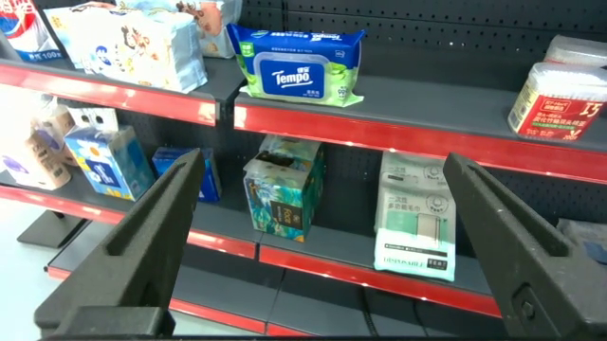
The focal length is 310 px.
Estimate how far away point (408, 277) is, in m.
0.678
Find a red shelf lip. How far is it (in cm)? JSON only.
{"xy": [532, 157], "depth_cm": 41.7}
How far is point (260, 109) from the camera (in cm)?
47.5
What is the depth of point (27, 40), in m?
0.547
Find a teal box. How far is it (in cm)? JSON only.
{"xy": [106, 151], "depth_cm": 70.8}
